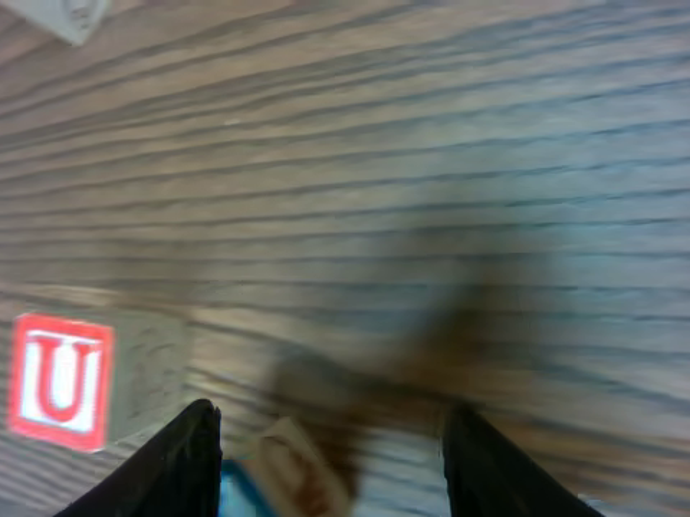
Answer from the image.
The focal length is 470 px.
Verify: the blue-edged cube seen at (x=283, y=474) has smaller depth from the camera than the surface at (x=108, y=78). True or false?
true
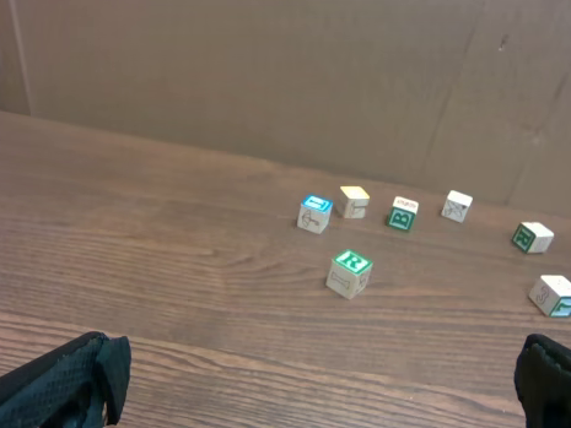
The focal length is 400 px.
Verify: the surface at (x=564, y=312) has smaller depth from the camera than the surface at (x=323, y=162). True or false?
true
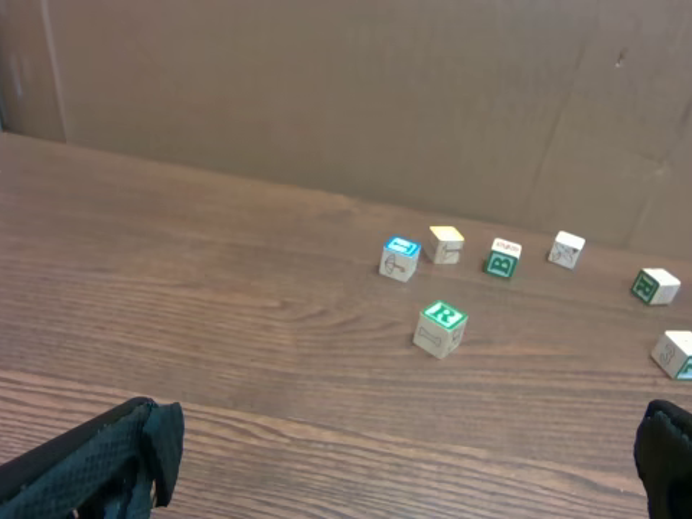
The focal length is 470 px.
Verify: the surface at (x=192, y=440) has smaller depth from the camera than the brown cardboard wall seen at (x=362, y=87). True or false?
true
